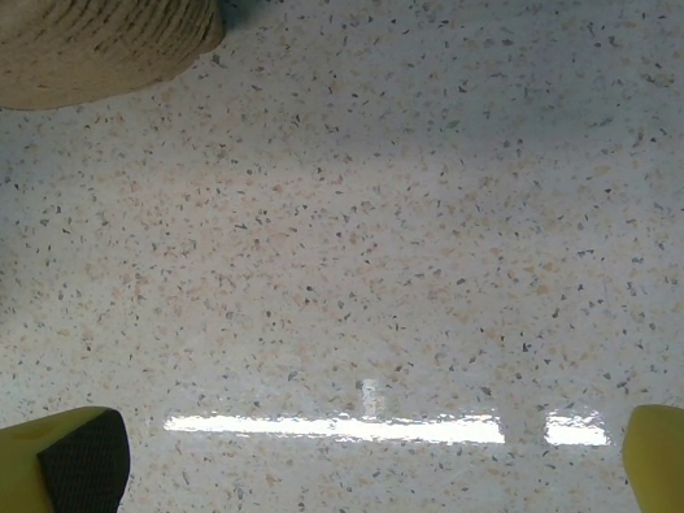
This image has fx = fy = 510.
The image puts the spot at (140, 240) at a depth of 8.8 in.
The estimated depth of the spot at (486, 348) from the camera is 7.6 in.
The range from the camera to the spot at (447, 31) is 7.1 in.
The camera sees the spot at (9, 248) at a depth of 9.5 in.
Depth-wise, of the spot at (238, 217) and the spot at (147, 73), the nearer is the spot at (147, 73).
In camera coordinates, the spot at (258, 46) has a depth of 7.9 in.
